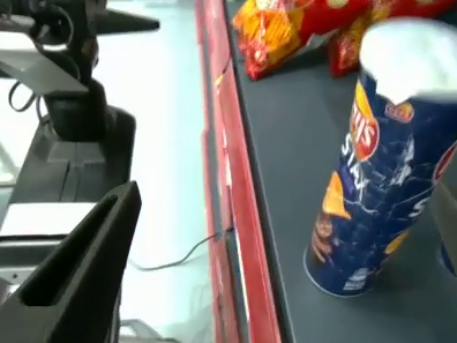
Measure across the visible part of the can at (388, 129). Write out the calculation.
Physical size ~ 20.9 cm
Edge pixels: (306, 268), (451, 26)
Apparent size = sqrt((451 - 306)**2 + (268 - 26)**2) = 282 px
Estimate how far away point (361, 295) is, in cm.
32.7
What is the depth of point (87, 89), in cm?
50.1
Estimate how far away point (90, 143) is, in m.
0.560
